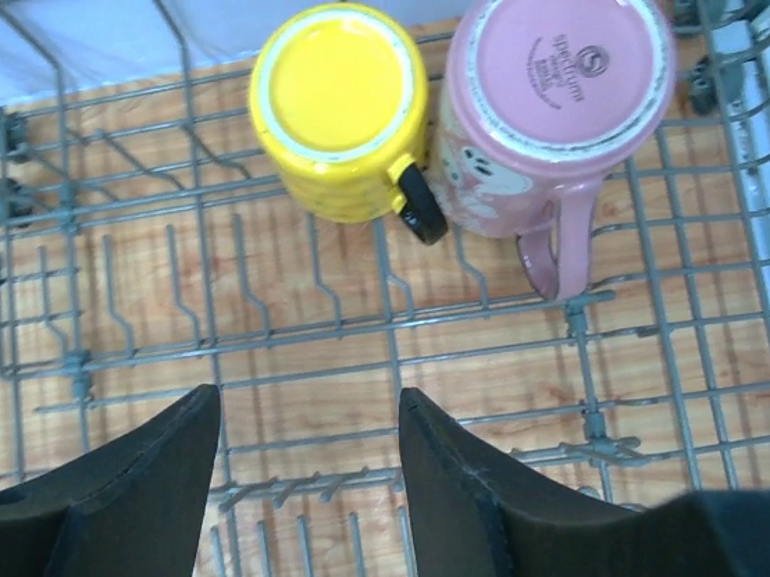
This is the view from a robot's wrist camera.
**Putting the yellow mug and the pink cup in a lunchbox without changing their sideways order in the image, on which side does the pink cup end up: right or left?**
Right

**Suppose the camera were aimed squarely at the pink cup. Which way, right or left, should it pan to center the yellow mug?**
Left

